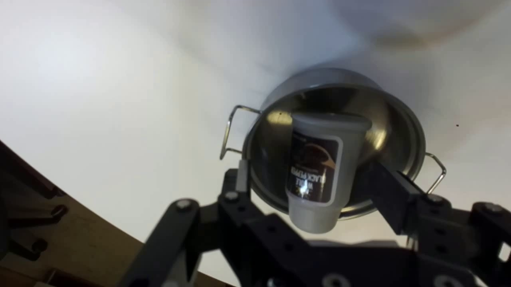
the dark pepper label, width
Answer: About 1.0 inches.
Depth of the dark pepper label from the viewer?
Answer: About 6.3 inches.
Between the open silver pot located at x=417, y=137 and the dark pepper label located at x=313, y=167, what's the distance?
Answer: About 2.2 inches.
